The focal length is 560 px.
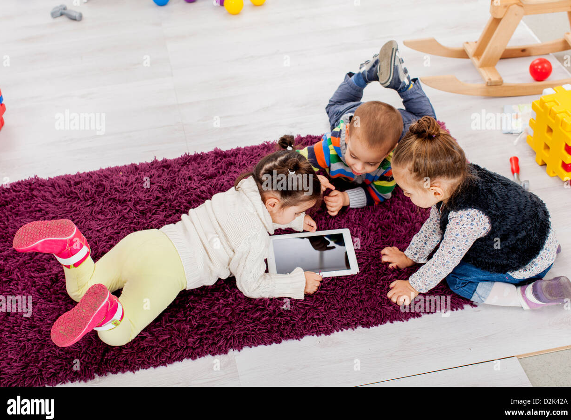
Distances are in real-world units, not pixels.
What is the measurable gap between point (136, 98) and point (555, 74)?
1692 millimetres

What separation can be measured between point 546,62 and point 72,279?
1.91m

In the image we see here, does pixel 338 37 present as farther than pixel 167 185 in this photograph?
Yes

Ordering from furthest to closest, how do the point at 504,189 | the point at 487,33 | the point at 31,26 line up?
the point at 31,26
the point at 487,33
the point at 504,189

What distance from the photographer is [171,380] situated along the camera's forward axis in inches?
56.5

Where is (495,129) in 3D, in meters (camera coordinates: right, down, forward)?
(0.77, -0.30, 2.05)

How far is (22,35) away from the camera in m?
2.53

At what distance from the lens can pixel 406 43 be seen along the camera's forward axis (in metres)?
2.31

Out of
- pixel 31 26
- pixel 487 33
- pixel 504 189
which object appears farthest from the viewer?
pixel 31 26

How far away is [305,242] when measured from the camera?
1.70 meters

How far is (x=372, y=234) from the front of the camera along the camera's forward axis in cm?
172

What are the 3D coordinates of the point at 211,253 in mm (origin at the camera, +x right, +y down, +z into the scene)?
(-196, 115, 1489)

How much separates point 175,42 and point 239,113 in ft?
1.92

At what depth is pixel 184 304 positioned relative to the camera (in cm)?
156

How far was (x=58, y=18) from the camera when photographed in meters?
2.63

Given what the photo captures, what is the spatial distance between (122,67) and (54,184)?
732mm

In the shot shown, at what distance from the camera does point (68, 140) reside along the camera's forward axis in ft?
6.81

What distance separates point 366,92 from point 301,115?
282 mm

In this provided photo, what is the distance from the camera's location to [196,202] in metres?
1.81

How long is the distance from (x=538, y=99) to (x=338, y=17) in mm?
1076

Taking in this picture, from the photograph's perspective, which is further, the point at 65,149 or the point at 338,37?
the point at 338,37

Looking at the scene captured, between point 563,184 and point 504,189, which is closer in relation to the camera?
point 504,189

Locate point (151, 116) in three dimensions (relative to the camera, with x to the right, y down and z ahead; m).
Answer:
(-0.52, -0.36, 2.16)
